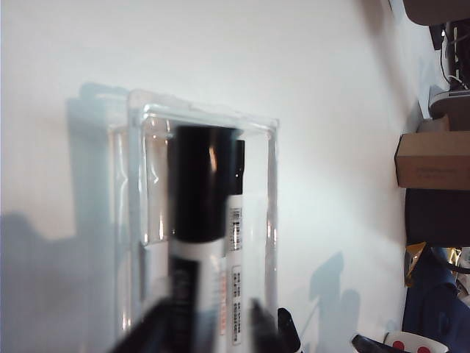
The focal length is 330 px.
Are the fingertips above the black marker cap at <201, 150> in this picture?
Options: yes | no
no

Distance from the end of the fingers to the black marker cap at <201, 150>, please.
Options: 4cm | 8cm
8cm

